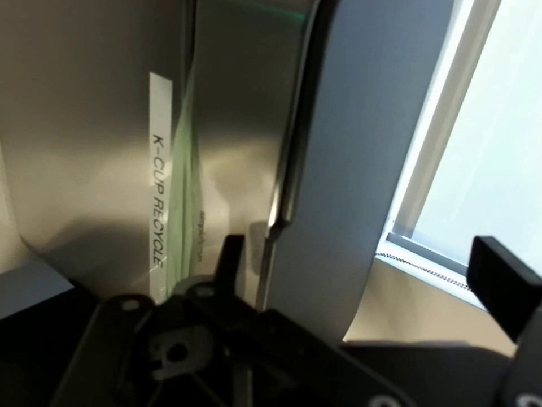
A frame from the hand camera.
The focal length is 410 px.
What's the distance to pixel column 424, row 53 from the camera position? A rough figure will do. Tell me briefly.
Its depth is about 18 cm.
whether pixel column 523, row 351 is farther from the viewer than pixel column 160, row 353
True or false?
false
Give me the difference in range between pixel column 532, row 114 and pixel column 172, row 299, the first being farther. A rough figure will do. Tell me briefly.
It's 53 cm deeper.
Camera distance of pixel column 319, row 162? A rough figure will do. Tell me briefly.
15 cm.
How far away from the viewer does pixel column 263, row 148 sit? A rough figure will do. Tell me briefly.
Looks like 14 cm.
